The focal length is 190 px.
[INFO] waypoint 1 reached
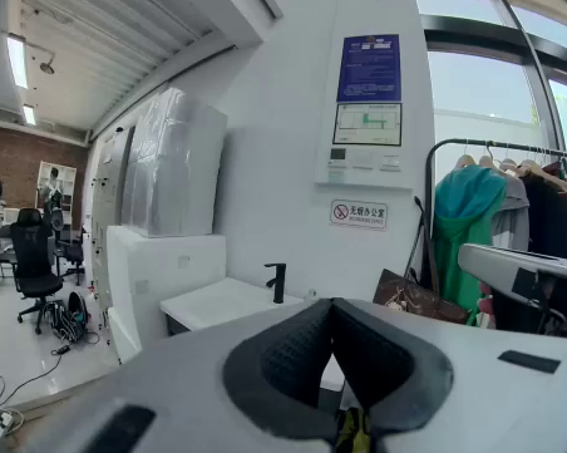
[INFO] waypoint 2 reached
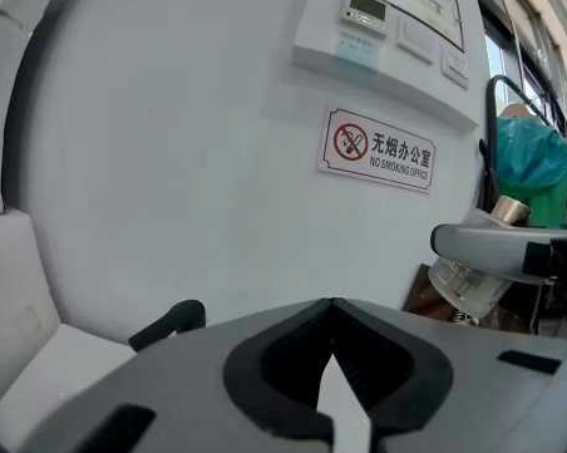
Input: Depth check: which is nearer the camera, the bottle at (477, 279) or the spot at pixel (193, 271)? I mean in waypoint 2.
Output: Should be the bottle at (477, 279).
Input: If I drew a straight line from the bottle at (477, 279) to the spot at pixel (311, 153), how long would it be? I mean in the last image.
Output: Roughly 10.8 inches.
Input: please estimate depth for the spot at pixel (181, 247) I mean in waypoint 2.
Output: Roughly 12.2 inches.
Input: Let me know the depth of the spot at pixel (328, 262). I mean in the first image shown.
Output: That's 32.8 inches.
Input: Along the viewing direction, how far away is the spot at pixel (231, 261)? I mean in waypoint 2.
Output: About 12.6 inches from the camera.
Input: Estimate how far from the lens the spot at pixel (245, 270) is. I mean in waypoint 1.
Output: I'd estimate 41.2 inches.
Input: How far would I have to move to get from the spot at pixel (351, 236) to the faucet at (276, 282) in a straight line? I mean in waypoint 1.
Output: Somewhere around 15.1 inches.
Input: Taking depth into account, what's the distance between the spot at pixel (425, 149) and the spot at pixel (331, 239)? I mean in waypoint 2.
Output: It comes to 10.7 inches.
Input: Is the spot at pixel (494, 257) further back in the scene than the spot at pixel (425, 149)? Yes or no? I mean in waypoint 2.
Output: no
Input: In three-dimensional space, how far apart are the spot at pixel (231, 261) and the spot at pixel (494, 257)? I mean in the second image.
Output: Around 12.9 inches.
